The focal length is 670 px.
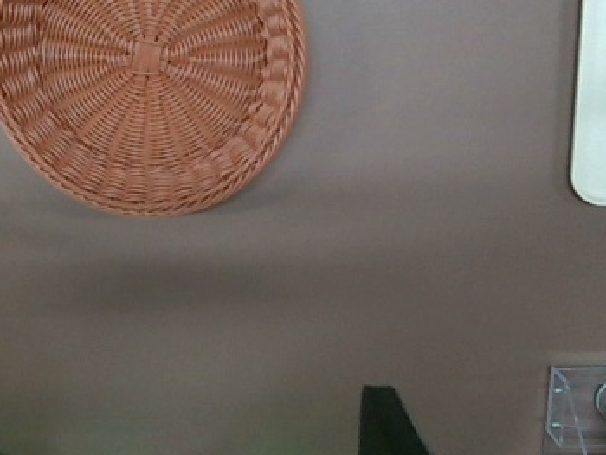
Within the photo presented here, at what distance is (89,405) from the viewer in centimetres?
74.0

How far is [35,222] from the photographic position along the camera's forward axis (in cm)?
67.2

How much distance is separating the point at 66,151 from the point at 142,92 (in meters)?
0.094

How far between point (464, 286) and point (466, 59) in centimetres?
23.2

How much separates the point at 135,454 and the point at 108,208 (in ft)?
1.023

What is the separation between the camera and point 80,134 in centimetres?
63.7

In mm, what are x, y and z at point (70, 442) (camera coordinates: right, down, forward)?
(-265, 244, 753)

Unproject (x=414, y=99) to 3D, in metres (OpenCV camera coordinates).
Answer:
(0.107, -0.125, 0.663)

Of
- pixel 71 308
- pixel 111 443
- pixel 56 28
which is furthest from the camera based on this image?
pixel 111 443

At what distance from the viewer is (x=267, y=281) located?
27.93 inches

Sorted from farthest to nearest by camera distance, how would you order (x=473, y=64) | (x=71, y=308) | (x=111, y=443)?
(x=111, y=443) > (x=71, y=308) > (x=473, y=64)

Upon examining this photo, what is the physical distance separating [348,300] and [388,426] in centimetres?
59.2

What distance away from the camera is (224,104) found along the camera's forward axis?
0.636 meters

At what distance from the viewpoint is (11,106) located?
0.593 meters

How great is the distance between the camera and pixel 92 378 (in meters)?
0.731

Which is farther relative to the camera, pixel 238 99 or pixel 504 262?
pixel 504 262

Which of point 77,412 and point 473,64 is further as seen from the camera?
point 77,412

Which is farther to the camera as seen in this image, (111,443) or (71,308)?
(111,443)

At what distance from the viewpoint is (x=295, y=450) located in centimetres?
77.3

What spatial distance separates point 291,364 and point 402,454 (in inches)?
24.69

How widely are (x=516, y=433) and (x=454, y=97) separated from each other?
0.379 meters

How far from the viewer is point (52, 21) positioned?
0.603 meters

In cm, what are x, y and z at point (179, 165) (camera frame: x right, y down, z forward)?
(-12.2, -6.1, 64.6)
